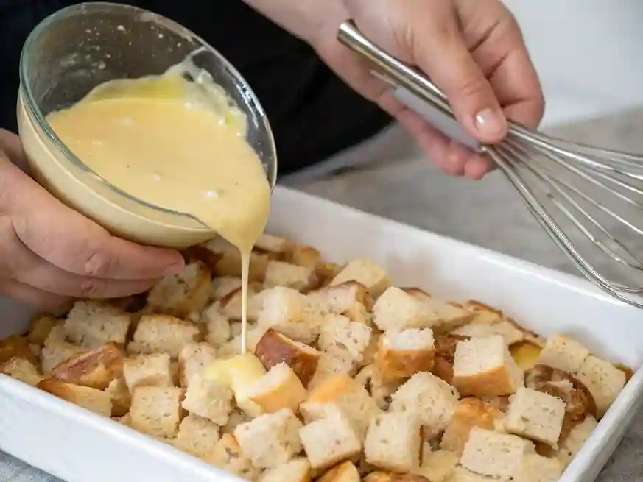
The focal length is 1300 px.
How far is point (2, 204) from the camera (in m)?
0.660
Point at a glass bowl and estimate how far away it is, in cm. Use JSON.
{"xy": [96, 62], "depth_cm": 73.3}
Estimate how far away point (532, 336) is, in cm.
72.3
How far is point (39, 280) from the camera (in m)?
0.683
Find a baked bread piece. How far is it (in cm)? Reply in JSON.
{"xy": [485, 368], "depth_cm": 66.1}
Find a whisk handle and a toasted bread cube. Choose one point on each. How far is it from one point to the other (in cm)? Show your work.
Whisk handle: pixel (408, 84), depth ~ 70.0 cm
Toasted bread cube: pixel (343, 401), depth ~ 64.5 cm
Difference in the image plane ~ 16.7 cm
Depth difference = 70.0 - 64.5 = 5.5 cm
Total distance = sqrt(difference in the image plane**2 + depth difference**2) = sqrt(16.7**2 + 5.5**2) = 17.6 cm
